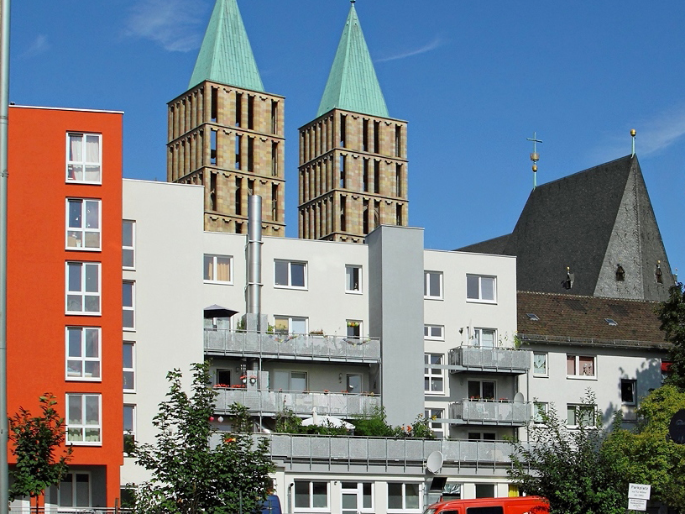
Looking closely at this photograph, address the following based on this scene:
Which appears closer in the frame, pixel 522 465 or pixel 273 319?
pixel 522 465

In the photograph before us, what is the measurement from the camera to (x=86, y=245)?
44229 mm

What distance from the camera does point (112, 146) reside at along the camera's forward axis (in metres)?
44.6

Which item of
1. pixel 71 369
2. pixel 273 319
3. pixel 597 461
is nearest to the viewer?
pixel 597 461

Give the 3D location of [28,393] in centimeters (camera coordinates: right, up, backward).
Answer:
(-972, -422, -4168)

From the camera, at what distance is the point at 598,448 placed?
31.5m

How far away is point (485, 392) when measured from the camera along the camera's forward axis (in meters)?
59.1

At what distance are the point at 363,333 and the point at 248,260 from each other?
623 centimetres

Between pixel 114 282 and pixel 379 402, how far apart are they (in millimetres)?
15331

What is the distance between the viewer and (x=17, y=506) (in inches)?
1619

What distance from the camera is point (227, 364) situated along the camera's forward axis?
55.0 meters

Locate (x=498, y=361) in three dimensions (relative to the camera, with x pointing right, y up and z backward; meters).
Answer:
(6.83, -4.59, -58.07)

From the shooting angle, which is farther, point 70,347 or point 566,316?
point 566,316

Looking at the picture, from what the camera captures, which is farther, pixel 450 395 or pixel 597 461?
pixel 450 395

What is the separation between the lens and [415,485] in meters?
47.7

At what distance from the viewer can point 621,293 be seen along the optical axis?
78.6 m

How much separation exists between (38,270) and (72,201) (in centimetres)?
271

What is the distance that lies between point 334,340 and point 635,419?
15.4 metres

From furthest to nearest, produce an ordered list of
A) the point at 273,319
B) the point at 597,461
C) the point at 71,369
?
the point at 273,319, the point at 71,369, the point at 597,461

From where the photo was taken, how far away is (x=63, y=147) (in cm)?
4390

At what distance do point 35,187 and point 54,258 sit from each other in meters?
2.37

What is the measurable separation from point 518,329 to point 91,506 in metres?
24.6

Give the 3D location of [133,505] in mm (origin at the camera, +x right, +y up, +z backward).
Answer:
(-3302, -3917, -21182)
